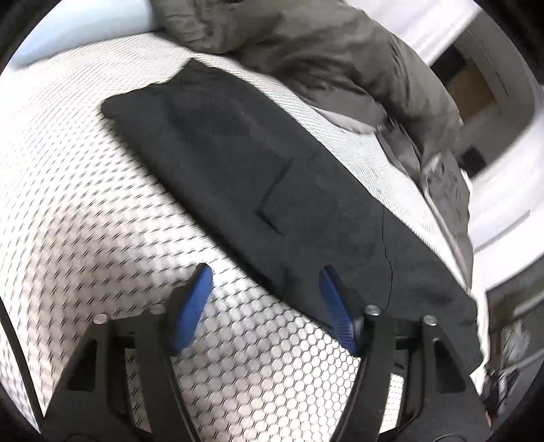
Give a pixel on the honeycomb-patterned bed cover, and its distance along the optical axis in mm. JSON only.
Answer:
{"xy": [85, 221], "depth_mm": 95}

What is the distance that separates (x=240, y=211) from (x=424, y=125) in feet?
2.292

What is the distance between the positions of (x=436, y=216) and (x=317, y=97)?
1.684 ft

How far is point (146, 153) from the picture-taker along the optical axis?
13.3 cm

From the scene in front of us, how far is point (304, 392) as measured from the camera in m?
0.108

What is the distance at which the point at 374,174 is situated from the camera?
414mm

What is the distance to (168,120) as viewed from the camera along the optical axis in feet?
0.502

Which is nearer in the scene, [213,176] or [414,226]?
[213,176]

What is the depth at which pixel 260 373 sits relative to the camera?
104 mm

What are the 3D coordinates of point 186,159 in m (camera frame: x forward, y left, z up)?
(0.146, 0.060, 0.043)

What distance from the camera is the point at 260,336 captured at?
0.119m

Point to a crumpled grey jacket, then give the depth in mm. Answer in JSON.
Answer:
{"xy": [340, 51], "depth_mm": 330}

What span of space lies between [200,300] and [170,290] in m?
0.027

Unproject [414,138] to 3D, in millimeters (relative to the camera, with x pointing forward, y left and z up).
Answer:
(535, -481, 257)

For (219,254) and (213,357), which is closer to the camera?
(213,357)

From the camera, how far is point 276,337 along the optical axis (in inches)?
4.85

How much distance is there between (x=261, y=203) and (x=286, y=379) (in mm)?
133

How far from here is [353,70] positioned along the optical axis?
1.247 ft

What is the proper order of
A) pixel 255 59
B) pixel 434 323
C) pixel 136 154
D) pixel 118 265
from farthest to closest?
1. pixel 255 59
2. pixel 136 154
3. pixel 118 265
4. pixel 434 323
